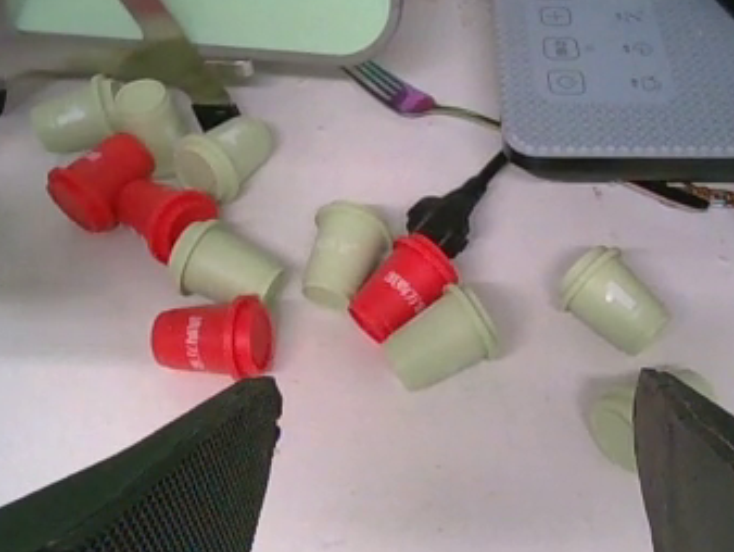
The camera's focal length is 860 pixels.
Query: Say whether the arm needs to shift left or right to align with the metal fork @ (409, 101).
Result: Left
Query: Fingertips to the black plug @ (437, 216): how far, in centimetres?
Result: ~24.5 centimetres
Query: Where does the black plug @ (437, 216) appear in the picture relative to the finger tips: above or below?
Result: Above
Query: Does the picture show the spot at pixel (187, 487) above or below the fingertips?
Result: Below
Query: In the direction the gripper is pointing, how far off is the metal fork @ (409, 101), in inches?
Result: ~11.4 inches
